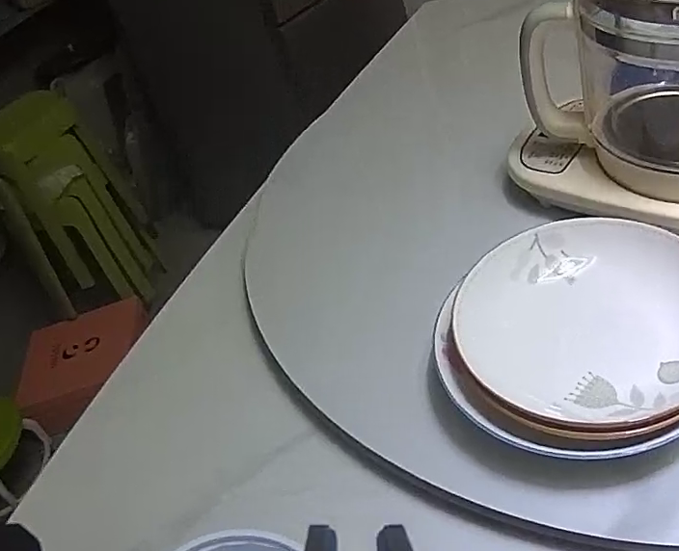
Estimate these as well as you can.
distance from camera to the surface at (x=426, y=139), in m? 0.747 meters.
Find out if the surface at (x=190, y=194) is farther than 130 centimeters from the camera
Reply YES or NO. YES
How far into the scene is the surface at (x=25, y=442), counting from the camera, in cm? Looks like 153.4 centimeters.
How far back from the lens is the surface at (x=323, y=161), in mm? 767 millimeters, roughly.
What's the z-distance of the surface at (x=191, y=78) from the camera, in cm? Close to 180.8 centimeters.
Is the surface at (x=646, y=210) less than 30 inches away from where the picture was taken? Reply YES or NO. YES
